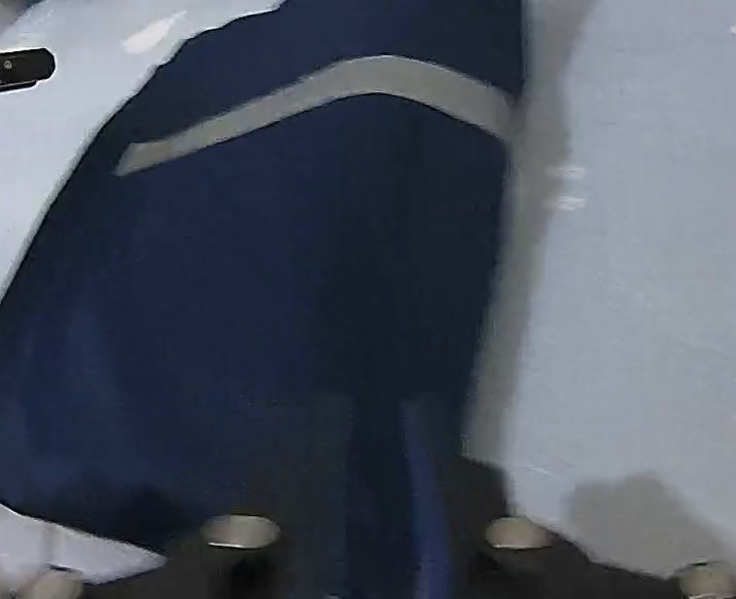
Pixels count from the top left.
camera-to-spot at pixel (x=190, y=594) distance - 2.7 inches
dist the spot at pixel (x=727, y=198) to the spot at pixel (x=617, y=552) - 6.4 inches
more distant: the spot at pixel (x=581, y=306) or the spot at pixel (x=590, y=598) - the spot at pixel (x=581, y=306)
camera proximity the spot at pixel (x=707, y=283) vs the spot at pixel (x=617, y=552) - the spot at pixel (x=617, y=552)
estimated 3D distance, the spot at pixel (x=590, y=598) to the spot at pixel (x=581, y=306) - 7.4 inches
